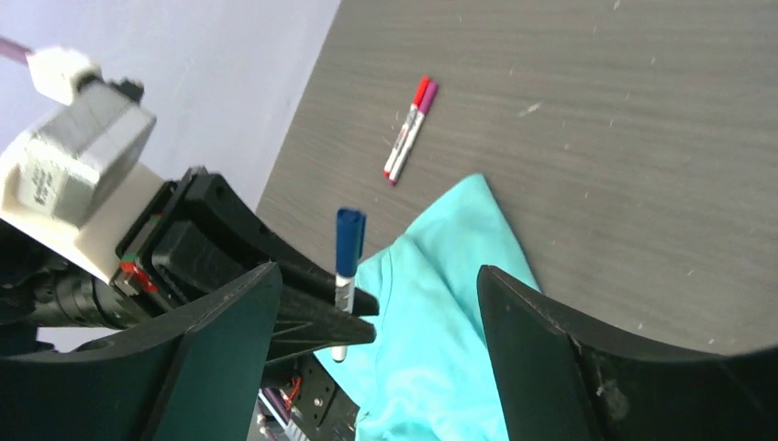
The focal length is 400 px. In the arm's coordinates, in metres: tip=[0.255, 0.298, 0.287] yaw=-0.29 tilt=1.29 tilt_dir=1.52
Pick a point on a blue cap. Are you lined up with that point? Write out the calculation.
Blue cap: pixel (350, 220)
Where the gripper would land if lowered straight down: (576, 323)
Error right in the image ≈ -0.021 m
Error up in the image ≈ 0.028 m
Image right, in the arm's axes = (cos(yaw), sin(yaw)) = (cos(-0.29), sin(-0.29)) = (0.958, -0.286)
Image up, in the arm's axes = (-sin(yaw), cos(yaw)) = (0.286, 0.958)
Move = error right * image right + error up * image up = -0.021 * (0.958, -0.286) + 0.028 * (0.286, 0.958) = (-0.012, 0.033) m
New position = tip + move = (0.255, 0.298) + (-0.012, 0.033) = (0.243, 0.331) m
Distance to move = sqrt((-0.012)^2 + 0.033^2) = 0.035 m
Lined up (within 0.02 m)? 0.035 >= 0.02, so no
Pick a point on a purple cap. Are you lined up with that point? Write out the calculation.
Purple cap: pixel (430, 92)
Where the gripper would land if lowered straight down: (576, 323)
Error right in the image ≈ -0.126 m
Error up in the image ≈ 0.291 m
Image right, in the arm's axes = (cos(yaw), sin(yaw)) = (cos(-0.29), sin(-0.29)) = (0.958, -0.286)
Image up, in the arm's axes = (-sin(yaw), cos(yaw)) = (0.286, 0.958)
Move = error right * image right + error up * image up = -0.126 * (0.958, -0.286) + 0.291 * (0.286, 0.958) = (-0.037, 0.315) m
New position = tip + move = (0.255, 0.298) + (-0.037, 0.315) = (0.218, 0.613) m
Distance to move = sqrt((-0.037)^2 + 0.315^2) = 0.317 m
Lined up (within 0.02 m)? 0.317 >= 0.02, so no
